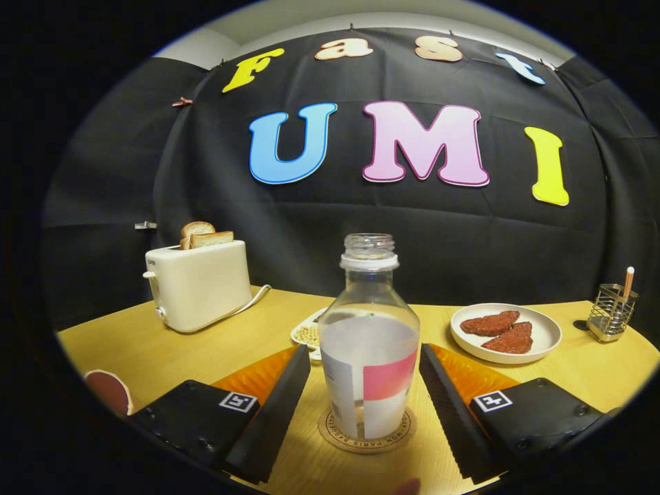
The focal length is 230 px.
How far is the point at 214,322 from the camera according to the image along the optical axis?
0.384m

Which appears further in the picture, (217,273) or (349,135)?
(349,135)

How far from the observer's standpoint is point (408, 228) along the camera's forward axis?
54.5 centimetres

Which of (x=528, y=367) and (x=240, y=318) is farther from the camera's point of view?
(x=240, y=318)

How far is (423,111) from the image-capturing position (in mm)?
491

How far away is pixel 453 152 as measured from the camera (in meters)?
0.481

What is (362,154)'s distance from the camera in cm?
56.0

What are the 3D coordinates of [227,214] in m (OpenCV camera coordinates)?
(-0.368, -0.133, 0.735)

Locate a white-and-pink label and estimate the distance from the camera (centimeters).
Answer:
(369,344), 10.1 centimeters

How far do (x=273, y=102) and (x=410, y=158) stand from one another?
557mm

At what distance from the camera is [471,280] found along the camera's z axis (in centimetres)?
50.3

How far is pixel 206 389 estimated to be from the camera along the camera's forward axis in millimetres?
73

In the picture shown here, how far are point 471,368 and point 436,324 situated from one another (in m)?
0.273

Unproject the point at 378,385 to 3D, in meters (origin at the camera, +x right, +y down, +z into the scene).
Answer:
(0.023, 0.087, 0.101)

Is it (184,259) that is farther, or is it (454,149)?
(454,149)

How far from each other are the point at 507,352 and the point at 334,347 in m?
0.259

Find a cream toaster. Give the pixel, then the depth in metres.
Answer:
(201,286), 0.356 metres

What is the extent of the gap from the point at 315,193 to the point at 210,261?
14.11 inches

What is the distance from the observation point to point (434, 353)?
0.119 metres

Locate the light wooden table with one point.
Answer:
[150,354]
